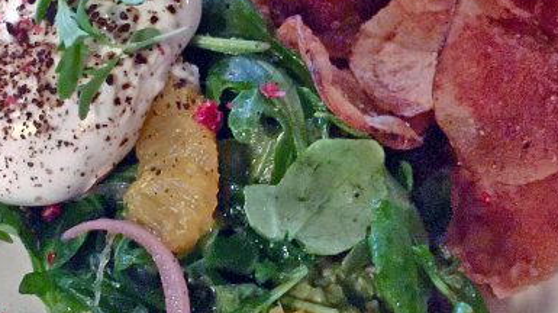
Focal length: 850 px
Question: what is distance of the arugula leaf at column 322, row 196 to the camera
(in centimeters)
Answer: 21.6 cm.

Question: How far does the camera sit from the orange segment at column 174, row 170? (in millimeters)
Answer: It's about 213 mm away.

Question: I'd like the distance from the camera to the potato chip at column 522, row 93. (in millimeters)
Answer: Looks like 214 mm.

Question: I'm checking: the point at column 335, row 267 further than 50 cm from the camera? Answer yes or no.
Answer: No

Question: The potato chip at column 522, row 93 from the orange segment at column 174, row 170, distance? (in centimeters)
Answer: It comes to 9.0 cm.

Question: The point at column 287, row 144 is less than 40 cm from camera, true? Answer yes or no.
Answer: Yes

